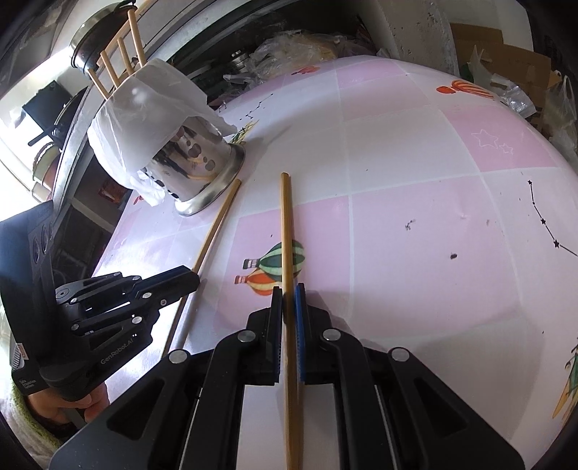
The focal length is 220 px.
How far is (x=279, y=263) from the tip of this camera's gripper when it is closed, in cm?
2.9

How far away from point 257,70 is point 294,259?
0.486 metres

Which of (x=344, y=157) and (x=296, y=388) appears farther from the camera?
(x=344, y=157)

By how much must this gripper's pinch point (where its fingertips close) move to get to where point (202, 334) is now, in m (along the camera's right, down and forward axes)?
(-0.065, 0.036, 0.020)

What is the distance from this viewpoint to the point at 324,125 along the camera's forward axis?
208 mm

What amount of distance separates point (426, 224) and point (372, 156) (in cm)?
7.4

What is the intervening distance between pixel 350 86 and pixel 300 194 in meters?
0.191

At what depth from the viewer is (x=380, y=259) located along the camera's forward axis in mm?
117

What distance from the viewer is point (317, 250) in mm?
140

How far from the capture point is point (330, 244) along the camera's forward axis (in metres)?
0.138

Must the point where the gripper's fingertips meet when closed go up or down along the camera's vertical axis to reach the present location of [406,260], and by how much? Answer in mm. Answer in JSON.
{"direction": "up", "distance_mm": 25}

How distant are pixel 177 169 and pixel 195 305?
138 millimetres

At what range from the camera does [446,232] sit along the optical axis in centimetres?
10.3

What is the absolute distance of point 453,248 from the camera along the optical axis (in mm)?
97

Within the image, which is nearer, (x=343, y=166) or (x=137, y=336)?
(x=137, y=336)

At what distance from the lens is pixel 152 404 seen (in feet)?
0.150

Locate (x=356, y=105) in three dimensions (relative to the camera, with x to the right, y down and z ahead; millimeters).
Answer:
(77, -146, 202)

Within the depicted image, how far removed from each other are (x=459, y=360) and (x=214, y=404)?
10.5cm

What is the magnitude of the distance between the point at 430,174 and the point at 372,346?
116 mm

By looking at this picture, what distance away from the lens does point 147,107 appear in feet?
0.471

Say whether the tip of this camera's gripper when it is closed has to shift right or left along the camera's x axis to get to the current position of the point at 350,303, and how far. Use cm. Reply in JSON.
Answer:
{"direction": "right", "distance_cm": 3.3}

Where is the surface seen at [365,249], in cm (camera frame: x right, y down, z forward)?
(4.6, 0.6, 12.4)

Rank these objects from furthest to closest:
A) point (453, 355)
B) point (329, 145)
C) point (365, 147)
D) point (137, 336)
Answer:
point (329, 145) > point (365, 147) > point (137, 336) > point (453, 355)

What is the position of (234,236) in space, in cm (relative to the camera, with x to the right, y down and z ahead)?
(-4.4, -0.2, 18.5)

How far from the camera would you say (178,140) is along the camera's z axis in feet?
0.606

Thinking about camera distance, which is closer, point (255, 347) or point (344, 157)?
point (255, 347)

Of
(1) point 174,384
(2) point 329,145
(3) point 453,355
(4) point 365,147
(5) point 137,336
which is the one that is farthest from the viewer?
(2) point 329,145
